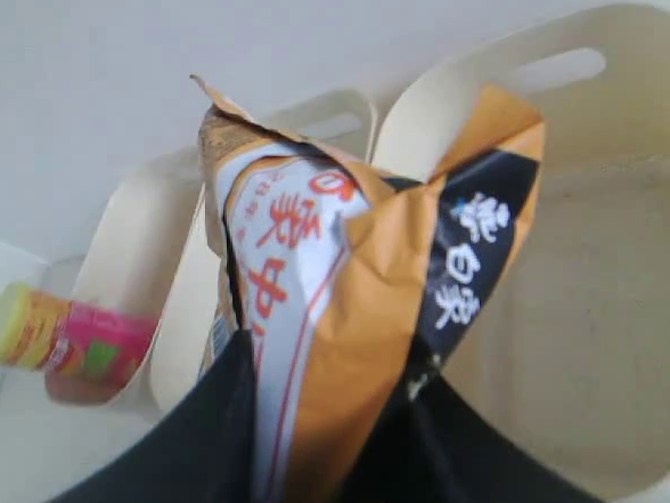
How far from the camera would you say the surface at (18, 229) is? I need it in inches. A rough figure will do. About 36 inches
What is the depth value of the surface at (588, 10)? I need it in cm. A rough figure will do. About 29 centimeters
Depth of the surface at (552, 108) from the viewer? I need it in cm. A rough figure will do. About 37 centimeters
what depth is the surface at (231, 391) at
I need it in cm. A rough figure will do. About 9 centimeters
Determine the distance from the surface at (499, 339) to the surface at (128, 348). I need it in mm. About 339 millimeters
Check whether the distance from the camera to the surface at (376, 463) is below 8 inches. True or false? True
